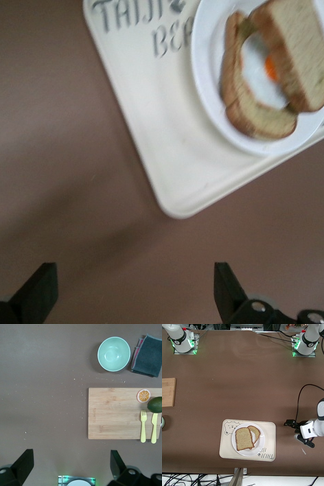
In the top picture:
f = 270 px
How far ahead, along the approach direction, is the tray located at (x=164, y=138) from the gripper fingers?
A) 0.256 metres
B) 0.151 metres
B
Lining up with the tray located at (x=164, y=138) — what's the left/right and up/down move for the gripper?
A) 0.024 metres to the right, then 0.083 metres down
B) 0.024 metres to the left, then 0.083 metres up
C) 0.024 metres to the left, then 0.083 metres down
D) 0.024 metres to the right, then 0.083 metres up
D
